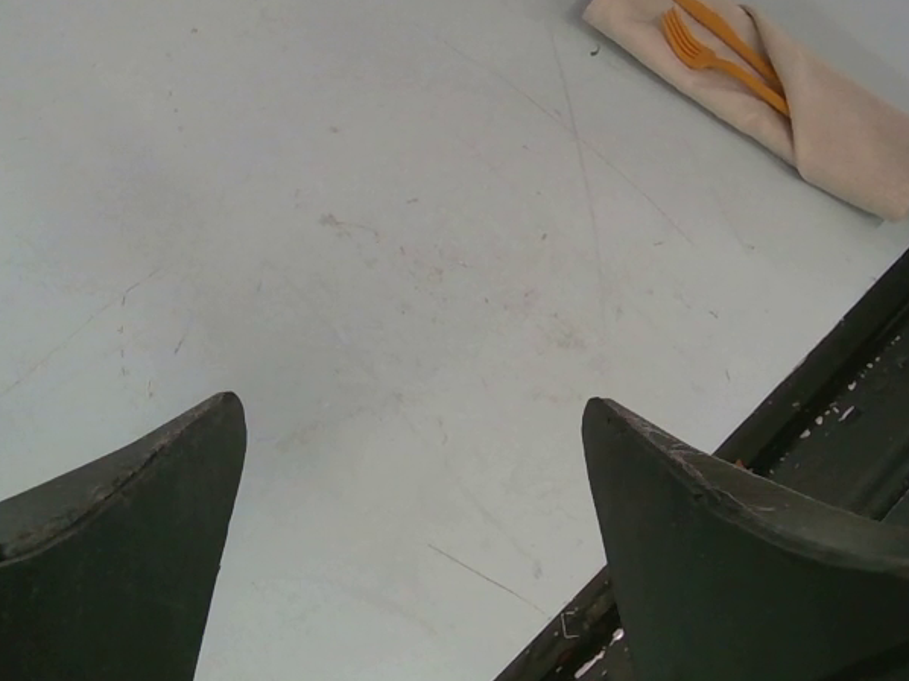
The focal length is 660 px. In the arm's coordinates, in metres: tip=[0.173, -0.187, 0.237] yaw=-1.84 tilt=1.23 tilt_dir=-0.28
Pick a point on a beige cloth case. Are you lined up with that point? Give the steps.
Beige cloth case: pixel (856, 146)
Where the gripper would land, going straight down: (398, 509)
Gap right in the picture: about 0.305 m
Gap up in the picture: about 0.234 m
Picture right, in the arm's axes = (cos(yaw), sin(yaw)) = (cos(-1.84), sin(-1.84)) = (-0.266, -0.964)
Picture up, in the arm's axes = (-sin(yaw), cos(yaw)) = (0.964, -0.266)
Move = gap right * picture right + gap up * picture up = 0.305 * (-0.266, -0.964) + 0.234 * (0.964, -0.266) = (0.144, -0.356) m
Goal = tip + move = (0.173, -0.187) + (0.144, -0.356) = (0.317, -0.543) m
Distance to move = sqrt(0.144^2 + (-0.356)^2) = 0.384 m
Lined up (within 0.02 m)? 0.384 >= 0.02, so no
